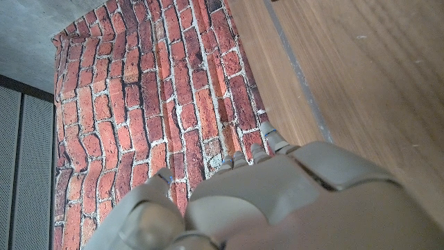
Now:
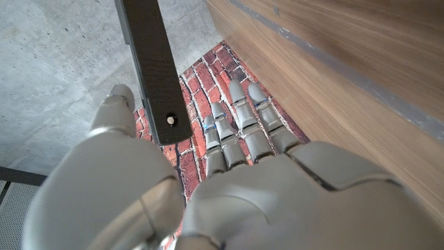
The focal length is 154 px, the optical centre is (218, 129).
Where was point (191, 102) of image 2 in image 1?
[160, 19]
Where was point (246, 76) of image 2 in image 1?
[221, 6]
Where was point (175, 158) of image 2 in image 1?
[136, 74]
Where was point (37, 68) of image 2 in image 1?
out of view
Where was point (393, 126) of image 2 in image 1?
[286, 69]
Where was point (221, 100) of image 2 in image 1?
[192, 27]
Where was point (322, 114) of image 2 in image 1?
[262, 58]
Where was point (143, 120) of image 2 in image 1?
[101, 24]
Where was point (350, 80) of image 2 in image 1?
[276, 28]
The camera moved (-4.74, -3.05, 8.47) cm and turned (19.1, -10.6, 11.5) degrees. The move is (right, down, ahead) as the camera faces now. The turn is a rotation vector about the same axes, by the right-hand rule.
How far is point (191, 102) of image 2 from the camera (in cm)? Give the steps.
In image 1: (160, 19)
Lens distortion: small, but non-square pixels can throw off triangulation
Depth by eye ~ 77.7 cm
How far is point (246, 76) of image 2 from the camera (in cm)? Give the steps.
In image 1: (221, 6)
Lens distortion: small, but non-square pixels can throw off triangulation
Depth by eye ~ 65.5 cm
